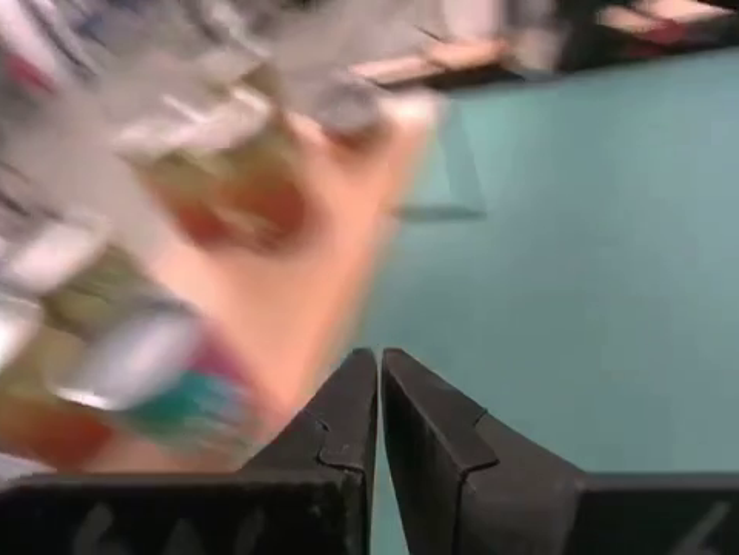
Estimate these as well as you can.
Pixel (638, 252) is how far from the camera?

Approximately 17.6 inches.

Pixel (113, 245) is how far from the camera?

Approximately 11.2 inches.

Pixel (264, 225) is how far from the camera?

Approximately 13.6 inches.

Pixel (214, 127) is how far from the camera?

Approximately 12.8 inches.

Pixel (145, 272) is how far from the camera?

Approximately 12.2 inches.

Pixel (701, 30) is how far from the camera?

Approximately 23.5 inches.

